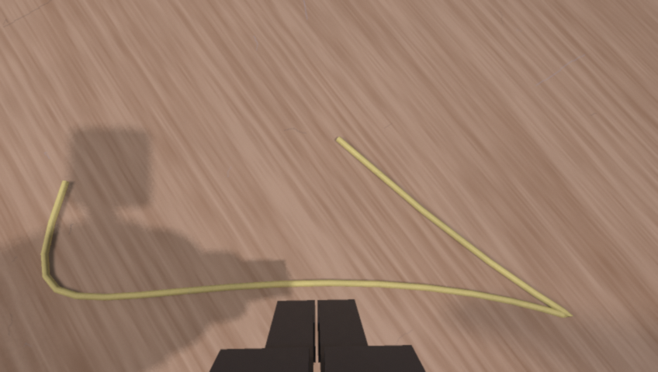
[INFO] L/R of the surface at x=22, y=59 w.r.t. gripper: left
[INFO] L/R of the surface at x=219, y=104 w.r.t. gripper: left
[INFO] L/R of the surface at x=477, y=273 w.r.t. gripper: right
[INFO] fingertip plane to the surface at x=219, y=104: 122 millimetres
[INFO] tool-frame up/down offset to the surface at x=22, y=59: up by 124 millimetres
